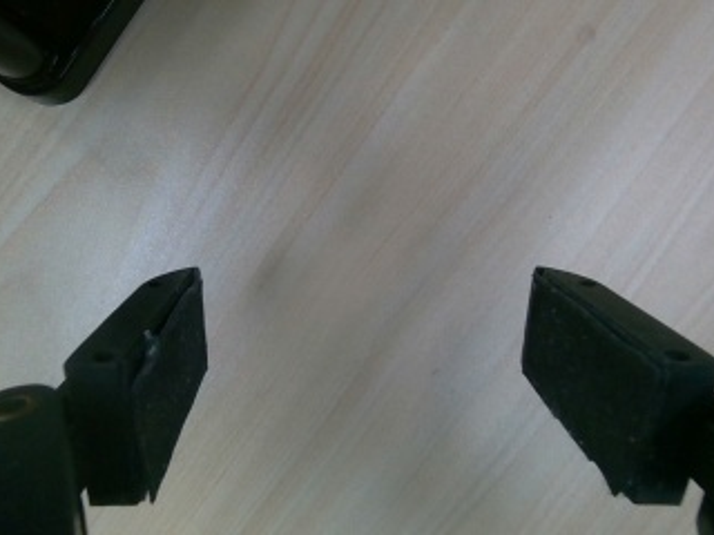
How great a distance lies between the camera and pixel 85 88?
142 mm

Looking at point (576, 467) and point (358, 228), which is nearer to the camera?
point (358, 228)

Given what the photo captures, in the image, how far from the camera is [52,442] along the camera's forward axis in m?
0.055

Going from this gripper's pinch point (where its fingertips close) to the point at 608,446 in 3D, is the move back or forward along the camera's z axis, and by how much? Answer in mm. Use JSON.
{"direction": "back", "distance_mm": 34}

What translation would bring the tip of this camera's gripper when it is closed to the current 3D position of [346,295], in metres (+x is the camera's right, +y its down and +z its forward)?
(-0.005, 0.003, 0.051)

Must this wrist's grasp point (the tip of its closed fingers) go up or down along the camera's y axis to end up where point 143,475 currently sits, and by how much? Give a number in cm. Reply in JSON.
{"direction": "down", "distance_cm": 2.4}

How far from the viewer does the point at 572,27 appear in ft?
0.528

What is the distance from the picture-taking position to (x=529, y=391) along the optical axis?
17.7 cm

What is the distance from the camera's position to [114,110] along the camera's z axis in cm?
14.4

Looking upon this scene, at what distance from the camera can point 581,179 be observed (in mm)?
168

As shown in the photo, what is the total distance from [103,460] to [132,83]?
12.0 cm

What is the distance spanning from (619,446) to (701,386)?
15 mm

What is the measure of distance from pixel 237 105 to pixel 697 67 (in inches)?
5.97

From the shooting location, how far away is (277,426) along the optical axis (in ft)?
0.543

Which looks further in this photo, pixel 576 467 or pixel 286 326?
pixel 576 467

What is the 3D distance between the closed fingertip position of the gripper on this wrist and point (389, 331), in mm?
57

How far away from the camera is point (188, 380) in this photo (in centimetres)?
8.8

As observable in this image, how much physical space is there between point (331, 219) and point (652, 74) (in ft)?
0.381

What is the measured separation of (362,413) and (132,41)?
14.2 centimetres

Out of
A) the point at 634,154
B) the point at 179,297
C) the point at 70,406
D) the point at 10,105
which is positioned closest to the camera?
the point at 70,406

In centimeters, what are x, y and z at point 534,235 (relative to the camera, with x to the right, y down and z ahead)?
(6.0, -1.1, 16.9)

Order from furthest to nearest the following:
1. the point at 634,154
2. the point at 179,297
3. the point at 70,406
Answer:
the point at 634,154, the point at 179,297, the point at 70,406

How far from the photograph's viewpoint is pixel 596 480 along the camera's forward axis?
0.185 metres

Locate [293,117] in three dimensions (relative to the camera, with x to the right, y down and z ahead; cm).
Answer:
(-2.1, -4.8, 15.3)

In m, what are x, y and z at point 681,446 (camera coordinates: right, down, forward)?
(0.045, 0.025, 0.071)

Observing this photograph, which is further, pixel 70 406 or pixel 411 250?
pixel 411 250
